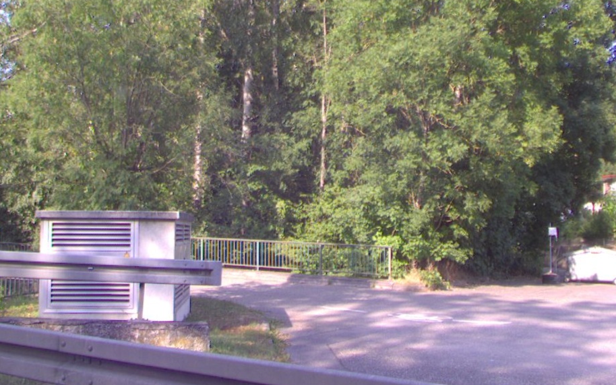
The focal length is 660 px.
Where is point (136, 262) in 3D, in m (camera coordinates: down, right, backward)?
(0.84, -2.15, -8.16)

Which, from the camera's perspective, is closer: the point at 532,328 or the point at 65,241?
the point at 65,241

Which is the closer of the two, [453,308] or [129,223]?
[129,223]

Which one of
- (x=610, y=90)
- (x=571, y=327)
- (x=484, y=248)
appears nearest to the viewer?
(x=571, y=327)

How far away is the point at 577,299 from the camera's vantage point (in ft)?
64.4

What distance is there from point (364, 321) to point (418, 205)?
883 centimetres

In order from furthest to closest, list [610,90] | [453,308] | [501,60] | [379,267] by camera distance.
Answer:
1. [610,90]
2. [379,267]
3. [501,60]
4. [453,308]

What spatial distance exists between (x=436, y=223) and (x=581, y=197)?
809cm

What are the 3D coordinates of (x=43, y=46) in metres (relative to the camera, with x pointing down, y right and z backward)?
(-2.76, -5.23, -12.79)

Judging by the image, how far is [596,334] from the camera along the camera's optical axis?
12.8 meters

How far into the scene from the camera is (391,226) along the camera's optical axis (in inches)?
844

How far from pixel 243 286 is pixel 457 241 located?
24.0 feet

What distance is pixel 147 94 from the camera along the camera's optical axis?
45.4 ft

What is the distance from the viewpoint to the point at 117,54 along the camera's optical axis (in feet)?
42.8

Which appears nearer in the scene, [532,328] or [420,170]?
[532,328]

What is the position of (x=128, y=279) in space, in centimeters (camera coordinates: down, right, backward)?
(104, -225, -812)

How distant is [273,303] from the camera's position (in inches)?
638

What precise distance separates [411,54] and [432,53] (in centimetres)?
75

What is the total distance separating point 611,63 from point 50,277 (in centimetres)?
2658

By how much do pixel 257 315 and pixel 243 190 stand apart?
58.9 feet

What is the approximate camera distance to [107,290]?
9765mm

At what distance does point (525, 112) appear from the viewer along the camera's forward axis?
71.0 ft

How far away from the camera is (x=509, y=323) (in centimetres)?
1395
